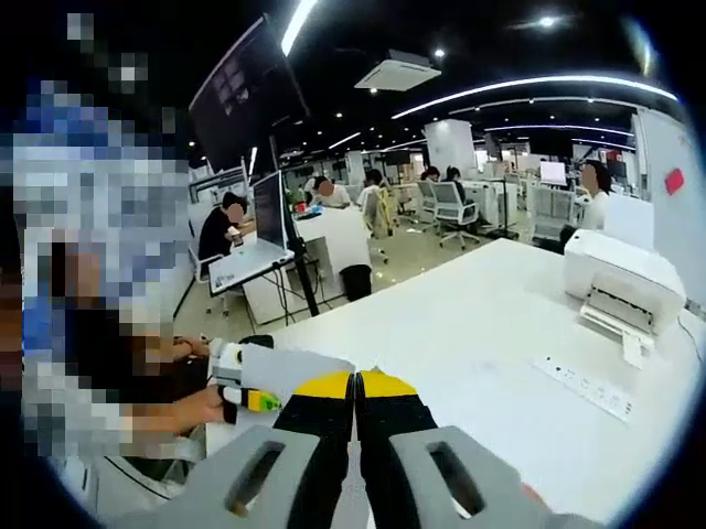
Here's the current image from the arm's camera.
Along the viewing axis, the spot at pixel (348, 260) lies beyond the spot at pixel (361, 321) by 1614mm.
The spot at pixel (259, 267) sits 622mm from the camera.
The photo places the spot at pixel (190, 293) at a depth of 2936mm.
Comparing the spot at pixel (297, 85) and the spot at pixel (218, 90), the more distant object is the spot at pixel (218, 90).
In this image, the depth of the spot at pixel (481, 263) is roughly 709mm.
distance from the spot at pixel (348, 260) to the spot at pixel (361, 321) is roughly 1627mm
The spot at pixel (259, 267) and the spot at pixel (190, 293) sit about 3269mm from each other.
